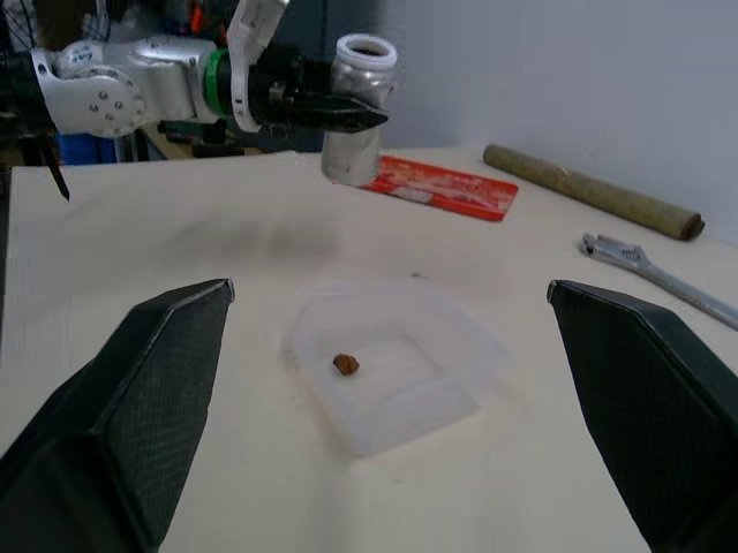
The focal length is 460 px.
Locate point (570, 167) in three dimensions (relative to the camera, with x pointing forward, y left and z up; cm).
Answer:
(83.0, -37.3, 19.6)

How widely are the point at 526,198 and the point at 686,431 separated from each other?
2.352 ft

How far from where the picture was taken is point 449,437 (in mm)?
274

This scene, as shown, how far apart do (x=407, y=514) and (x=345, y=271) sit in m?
0.25

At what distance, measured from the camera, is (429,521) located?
22.6cm

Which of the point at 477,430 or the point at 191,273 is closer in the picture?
the point at 477,430

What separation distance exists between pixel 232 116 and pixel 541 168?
23.70 inches

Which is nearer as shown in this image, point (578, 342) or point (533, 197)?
point (578, 342)

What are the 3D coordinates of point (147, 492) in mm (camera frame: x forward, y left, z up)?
(62, 30, -30)

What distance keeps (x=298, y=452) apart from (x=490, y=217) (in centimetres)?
46.0

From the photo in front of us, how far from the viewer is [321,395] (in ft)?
0.96

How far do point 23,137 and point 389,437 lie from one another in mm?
346

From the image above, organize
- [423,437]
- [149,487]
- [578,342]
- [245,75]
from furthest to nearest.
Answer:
[245,75] > [423,437] > [578,342] > [149,487]

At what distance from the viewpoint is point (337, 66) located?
34.6 cm

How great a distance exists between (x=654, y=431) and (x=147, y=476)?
0.241 feet

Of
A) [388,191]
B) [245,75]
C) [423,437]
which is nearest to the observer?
[423,437]

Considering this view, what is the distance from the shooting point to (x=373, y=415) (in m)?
0.28

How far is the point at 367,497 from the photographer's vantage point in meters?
0.23

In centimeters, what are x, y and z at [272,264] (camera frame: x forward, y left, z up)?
(43.5, 8.8, 1.0)

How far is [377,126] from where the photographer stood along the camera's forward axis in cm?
38.1

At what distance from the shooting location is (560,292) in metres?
0.10

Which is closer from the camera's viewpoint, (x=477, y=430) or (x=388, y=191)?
(x=477, y=430)

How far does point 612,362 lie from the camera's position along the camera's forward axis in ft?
0.26
